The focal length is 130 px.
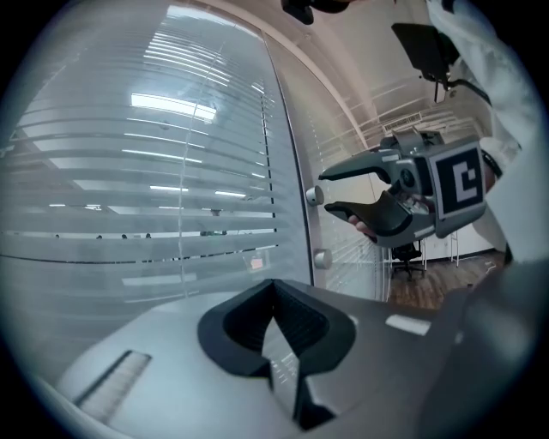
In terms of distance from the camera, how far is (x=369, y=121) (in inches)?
59.36

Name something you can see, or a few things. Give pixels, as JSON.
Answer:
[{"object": "office chair", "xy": [410, 255]}, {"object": "knob", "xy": [313, 196]}, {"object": "glass", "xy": [232, 227]}]

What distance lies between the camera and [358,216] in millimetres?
136

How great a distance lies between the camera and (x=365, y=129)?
5.498 ft

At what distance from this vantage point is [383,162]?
11.3 centimetres
